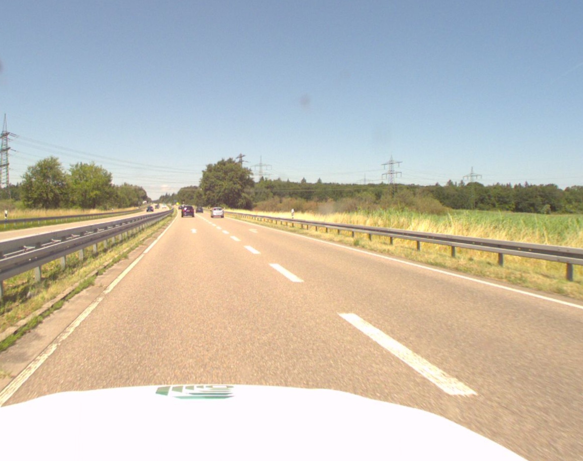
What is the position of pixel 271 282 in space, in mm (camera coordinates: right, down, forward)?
(-506, 1026, 9805)

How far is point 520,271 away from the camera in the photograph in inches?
460

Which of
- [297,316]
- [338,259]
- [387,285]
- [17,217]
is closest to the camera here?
[297,316]

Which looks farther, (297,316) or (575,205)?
(575,205)

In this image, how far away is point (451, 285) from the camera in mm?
10121

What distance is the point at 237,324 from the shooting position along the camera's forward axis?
615 cm

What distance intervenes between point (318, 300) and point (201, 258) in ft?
22.3

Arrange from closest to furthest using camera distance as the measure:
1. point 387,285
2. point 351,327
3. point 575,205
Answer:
point 351,327
point 387,285
point 575,205

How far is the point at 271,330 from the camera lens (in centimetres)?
605

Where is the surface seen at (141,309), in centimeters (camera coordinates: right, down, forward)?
(-227, 118, 694)

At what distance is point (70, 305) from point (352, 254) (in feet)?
34.1

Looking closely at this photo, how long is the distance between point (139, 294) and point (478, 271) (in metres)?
7.71

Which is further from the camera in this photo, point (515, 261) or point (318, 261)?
point (515, 261)

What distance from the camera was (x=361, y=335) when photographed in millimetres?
6076

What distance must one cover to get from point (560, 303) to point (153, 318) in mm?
6222

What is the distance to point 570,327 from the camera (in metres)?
6.85

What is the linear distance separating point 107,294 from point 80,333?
2440 mm

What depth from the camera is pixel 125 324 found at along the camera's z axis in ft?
19.7

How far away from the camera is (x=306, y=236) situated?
25634mm

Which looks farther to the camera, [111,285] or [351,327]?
[111,285]

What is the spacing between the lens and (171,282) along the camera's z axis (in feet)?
30.9

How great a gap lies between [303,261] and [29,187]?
71.2 m

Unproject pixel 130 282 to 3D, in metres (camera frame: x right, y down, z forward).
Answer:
(-3.29, 1.05, 9.29)
